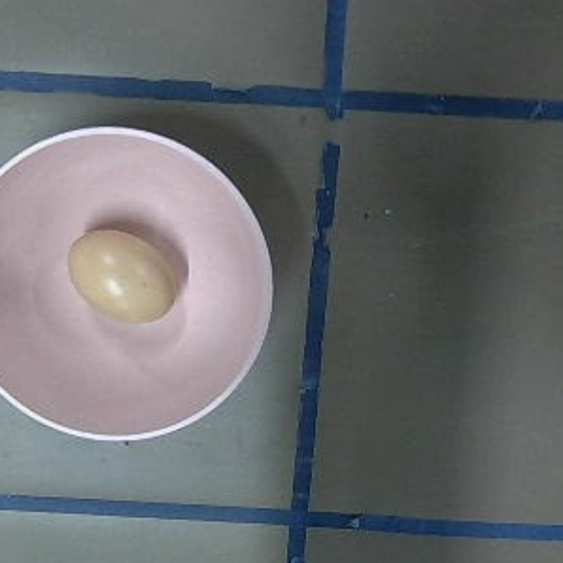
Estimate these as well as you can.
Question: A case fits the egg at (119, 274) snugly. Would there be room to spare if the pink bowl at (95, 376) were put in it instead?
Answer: no

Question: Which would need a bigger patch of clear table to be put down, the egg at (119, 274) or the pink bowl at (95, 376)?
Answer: the pink bowl

